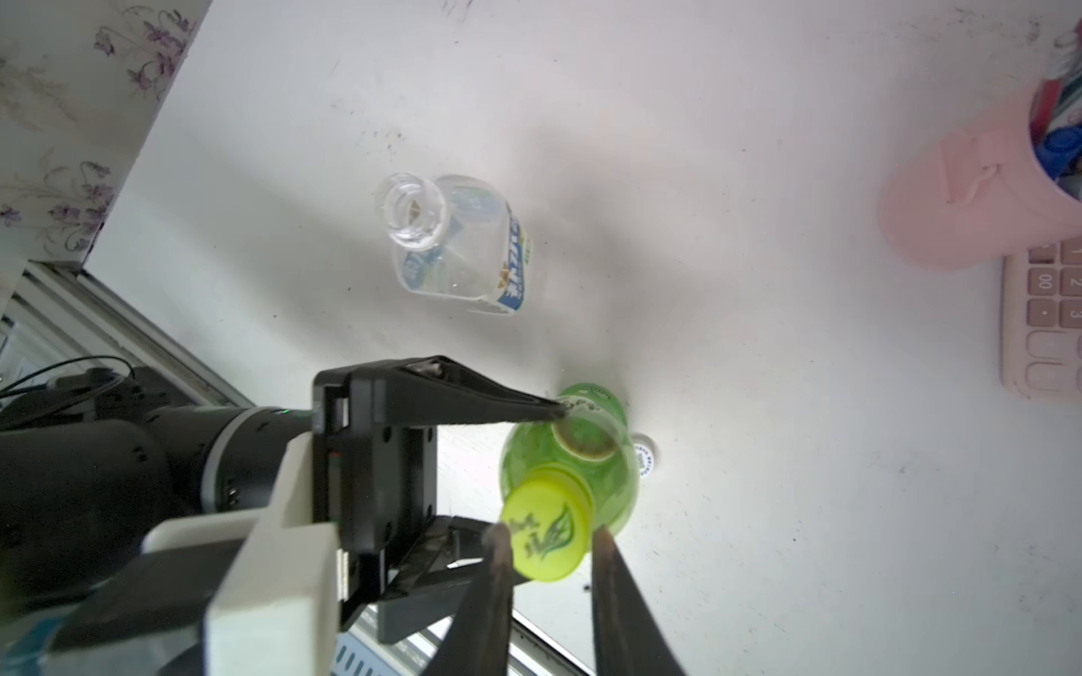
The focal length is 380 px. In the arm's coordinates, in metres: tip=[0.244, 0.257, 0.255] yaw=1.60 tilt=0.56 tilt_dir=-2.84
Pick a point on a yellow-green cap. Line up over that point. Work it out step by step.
Yellow-green cap: pixel (546, 515)
Where the gripper would land: (558, 518)
Gap right in the picture ≈ -0.003 m
Gap up in the picture ≈ 0.000 m
Picture right, in the arm's axes = (cos(yaw), sin(yaw)) = (cos(1.60), sin(1.60)) = (-0.029, 1.000)
Picture up, in the arm's axes = (-sin(yaw), cos(yaw)) = (-1.000, -0.029)
Move = gap right · picture right + gap up · picture up = -0.003 · (-0.029, 1.000) + 0.000 · (-1.000, -0.029) = (0.000, -0.003) m
New position = tip + move = (0.244, 0.257) + (0.000, -0.003) = (0.244, 0.254) m
Length of the move = √(0.000² + (-0.003)²) = 0.003 m
Already lined up (within 0.02 m)? 0.003 < 0.02, so yes
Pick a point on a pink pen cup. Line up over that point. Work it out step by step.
Pink pen cup: pixel (971, 205)
Where the gripper would land: (558, 518)
Gap right in the picture ≈ 0.254 m
Gap up in the picture ≈ 0.144 m
Picture right, in the arm's axes = (cos(yaw), sin(yaw)) = (cos(1.60), sin(1.60)) = (-0.029, 1.000)
Picture up, in the arm's axes = (-sin(yaw), cos(yaw)) = (-1.000, -0.029)
Move = gap right · picture right + gap up · picture up = 0.254 · (-0.029, 1.000) + 0.144 · (-1.000, -0.029) = (-0.151, 0.250) m
New position = tip + move = (0.244, 0.257) + (-0.151, 0.250) = (0.093, 0.507) m
Length of the move = √((-0.151)² + 0.250²) = 0.292 m
Already lined up (within 0.02 m)? 0.292 ≥ 0.02, so no
